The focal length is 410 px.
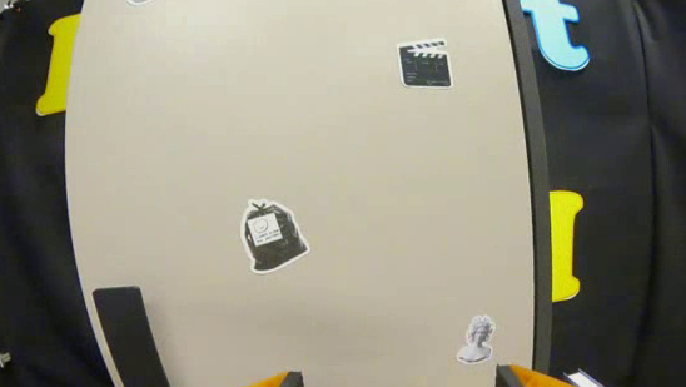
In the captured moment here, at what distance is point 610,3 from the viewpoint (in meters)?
0.878

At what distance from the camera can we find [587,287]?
2.790ft

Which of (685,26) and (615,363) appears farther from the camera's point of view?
(615,363)

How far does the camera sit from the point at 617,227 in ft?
2.794

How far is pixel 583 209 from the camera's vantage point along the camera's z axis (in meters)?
0.852

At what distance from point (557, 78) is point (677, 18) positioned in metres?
0.441

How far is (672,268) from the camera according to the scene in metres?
0.776

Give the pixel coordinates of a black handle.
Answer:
(134, 348)

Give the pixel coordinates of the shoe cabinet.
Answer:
(518, 148)

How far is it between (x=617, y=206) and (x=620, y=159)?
136 millimetres

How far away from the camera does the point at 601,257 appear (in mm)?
851

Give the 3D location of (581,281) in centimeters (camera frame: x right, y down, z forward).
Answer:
(57.0, 24.4, 85.0)

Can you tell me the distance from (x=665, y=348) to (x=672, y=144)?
0.627 metres

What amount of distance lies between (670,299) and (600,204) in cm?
36.4

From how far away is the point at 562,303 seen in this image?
33.48 inches

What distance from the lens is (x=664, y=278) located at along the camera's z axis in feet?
2.632

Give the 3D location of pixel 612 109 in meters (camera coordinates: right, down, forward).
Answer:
(0.674, -0.252, 0.858)

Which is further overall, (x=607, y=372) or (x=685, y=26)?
(x=607, y=372)
